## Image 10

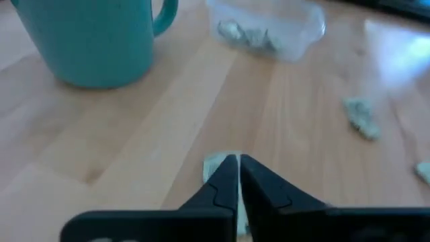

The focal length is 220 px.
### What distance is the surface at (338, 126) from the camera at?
Approximately 21.6 cm

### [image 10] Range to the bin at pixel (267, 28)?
Approximately 26.1 cm

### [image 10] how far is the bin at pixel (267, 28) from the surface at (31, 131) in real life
Approximately 25.4 cm

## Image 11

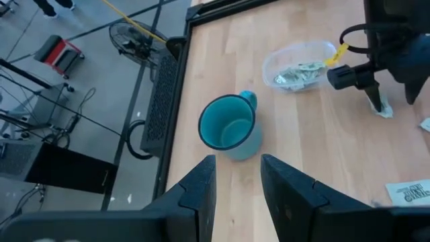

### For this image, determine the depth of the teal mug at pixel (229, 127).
Approximately 48.8 cm

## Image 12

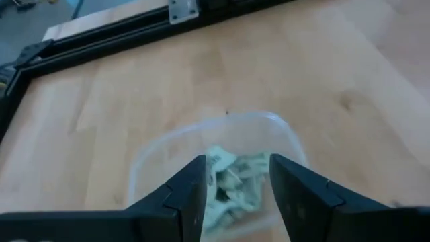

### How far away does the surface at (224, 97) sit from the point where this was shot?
Approximately 28.0 cm

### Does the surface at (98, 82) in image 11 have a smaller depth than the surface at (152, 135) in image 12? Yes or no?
No

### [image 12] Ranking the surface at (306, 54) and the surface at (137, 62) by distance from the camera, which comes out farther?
The surface at (137, 62)

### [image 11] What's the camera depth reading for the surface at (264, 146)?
Approximately 45.2 cm

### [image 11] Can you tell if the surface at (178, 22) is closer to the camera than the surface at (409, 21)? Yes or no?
No

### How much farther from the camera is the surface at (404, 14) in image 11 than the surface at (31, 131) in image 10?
8.7 cm

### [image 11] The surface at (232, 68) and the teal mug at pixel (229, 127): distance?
Approximately 18.6 cm

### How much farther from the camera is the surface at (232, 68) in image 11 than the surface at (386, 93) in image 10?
31.7 cm

